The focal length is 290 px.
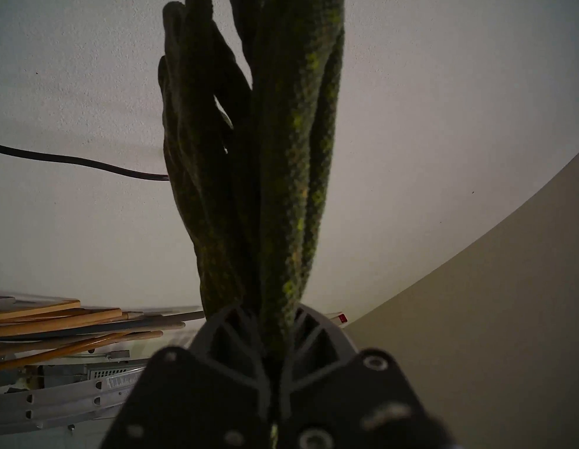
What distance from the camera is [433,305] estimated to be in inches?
79.34

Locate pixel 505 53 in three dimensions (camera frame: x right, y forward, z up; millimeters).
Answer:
(587, 664, 458)

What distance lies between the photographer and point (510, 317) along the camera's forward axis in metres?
1.62

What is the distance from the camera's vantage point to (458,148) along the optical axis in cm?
94.9

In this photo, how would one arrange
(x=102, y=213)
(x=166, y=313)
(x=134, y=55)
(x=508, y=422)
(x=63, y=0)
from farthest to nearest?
(x=508, y=422), (x=166, y=313), (x=102, y=213), (x=134, y=55), (x=63, y=0)

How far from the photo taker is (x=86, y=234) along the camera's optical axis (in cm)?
68.9

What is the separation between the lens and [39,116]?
1.393 feet

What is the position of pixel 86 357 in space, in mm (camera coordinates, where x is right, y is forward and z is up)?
(-1056, 1304, -700)

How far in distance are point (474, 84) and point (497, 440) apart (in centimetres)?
214.9

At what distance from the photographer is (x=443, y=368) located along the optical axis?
1905mm

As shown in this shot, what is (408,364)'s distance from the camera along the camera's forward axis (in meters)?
2.10

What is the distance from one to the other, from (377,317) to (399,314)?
0.656 ft

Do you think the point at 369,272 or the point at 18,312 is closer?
the point at 18,312

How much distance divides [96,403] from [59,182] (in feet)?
3.43

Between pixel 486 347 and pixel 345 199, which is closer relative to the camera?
pixel 345 199

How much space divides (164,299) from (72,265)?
410 millimetres

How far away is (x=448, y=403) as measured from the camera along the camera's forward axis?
6.020 feet

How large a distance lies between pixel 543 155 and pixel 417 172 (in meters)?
0.83

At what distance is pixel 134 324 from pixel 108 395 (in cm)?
38.6

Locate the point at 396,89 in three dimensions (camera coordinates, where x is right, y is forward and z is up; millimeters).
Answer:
(260, 666, 323)

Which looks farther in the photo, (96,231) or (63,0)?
(96,231)

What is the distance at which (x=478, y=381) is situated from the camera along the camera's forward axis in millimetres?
1706

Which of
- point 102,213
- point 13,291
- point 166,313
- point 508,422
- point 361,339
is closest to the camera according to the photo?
point 102,213
